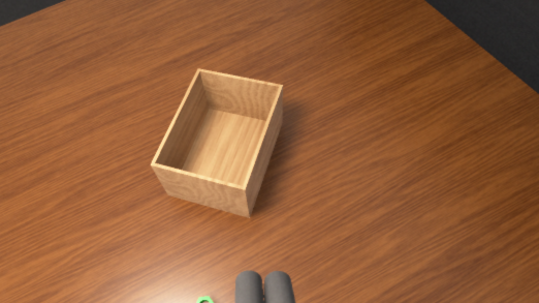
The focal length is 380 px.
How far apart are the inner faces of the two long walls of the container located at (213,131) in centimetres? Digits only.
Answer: 10.5
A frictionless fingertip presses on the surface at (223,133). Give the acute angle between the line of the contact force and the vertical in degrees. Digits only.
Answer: 0
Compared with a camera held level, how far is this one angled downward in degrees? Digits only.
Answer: 58
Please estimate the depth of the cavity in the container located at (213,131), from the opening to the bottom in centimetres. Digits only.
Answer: 7.6
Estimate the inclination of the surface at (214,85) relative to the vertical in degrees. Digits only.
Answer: 0
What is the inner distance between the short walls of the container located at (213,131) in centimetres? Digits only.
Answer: 14.2
